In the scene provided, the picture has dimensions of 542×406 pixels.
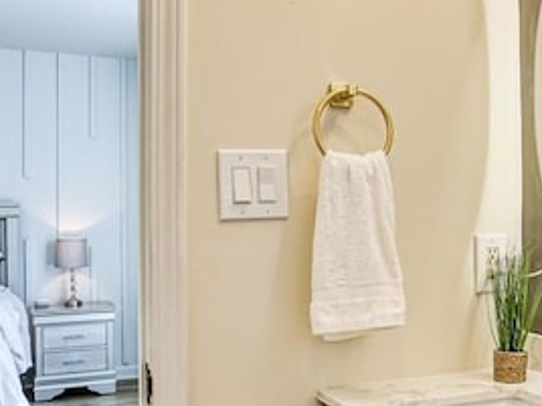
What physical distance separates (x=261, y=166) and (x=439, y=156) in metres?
0.41

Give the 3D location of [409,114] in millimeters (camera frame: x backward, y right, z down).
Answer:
(-1377, 295, -188)

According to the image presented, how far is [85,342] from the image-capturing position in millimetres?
4851

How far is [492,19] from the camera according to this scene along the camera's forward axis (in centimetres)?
145

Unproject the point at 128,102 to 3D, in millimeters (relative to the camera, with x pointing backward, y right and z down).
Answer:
(-5308, -1058, -773)

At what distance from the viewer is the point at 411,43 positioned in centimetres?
138

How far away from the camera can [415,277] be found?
138cm

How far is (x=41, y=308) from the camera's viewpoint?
200 inches

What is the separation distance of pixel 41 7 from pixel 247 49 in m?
3.13

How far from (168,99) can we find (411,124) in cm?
50

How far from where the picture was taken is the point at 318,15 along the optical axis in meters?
1.32

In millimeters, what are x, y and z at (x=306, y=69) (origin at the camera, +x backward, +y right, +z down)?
(-1307, 74, -261)

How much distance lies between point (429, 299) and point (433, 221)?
17cm

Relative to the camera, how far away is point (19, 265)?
5048 millimetres

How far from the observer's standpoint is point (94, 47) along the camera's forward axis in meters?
4.97

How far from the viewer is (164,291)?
1206mm

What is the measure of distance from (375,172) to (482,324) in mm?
453

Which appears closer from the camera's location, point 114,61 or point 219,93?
point 219,93

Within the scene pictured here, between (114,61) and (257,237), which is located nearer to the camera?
(257,237)

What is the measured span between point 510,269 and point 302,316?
474 mm

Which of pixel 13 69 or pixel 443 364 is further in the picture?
pixel 13 69
